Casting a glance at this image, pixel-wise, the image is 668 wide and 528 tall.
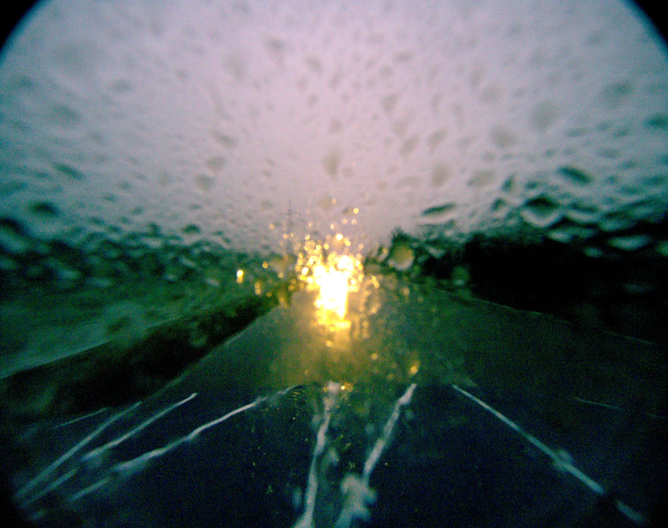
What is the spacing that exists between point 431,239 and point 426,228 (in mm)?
1789

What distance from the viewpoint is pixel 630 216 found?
8968mm

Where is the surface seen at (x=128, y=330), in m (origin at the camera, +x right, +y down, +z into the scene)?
(-14.99, 4.60, 16.98)

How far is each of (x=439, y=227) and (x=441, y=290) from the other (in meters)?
19.3

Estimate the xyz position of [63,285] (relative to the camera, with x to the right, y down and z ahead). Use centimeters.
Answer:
(-7908, 542, 6817)

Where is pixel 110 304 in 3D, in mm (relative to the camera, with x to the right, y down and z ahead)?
(-28274, 4789, 29447)

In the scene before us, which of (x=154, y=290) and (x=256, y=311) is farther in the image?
(x=154, y=290)

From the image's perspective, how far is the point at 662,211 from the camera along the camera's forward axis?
974cm

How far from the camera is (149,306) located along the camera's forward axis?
27.0 metres

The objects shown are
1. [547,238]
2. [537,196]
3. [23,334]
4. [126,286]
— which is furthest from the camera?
[126,286]

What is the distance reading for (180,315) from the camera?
2196 centimetres

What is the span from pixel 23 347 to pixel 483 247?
3082 cm

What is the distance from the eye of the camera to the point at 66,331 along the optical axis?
17.2 metres

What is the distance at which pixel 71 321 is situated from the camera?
20.1m

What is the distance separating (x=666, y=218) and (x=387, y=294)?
1046 centimetres

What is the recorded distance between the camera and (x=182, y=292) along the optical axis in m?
41.5

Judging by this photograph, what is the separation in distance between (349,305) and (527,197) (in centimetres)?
1543

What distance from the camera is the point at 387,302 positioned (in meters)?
9.81

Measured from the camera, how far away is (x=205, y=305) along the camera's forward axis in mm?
26760

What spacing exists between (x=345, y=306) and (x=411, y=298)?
3276mm

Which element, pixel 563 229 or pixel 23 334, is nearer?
pixel 563 229

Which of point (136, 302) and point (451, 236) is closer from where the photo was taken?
point (451, 236)

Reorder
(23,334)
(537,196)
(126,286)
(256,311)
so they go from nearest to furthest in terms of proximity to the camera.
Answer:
(256,311) → (537,196) → (23,334) → (126,286)
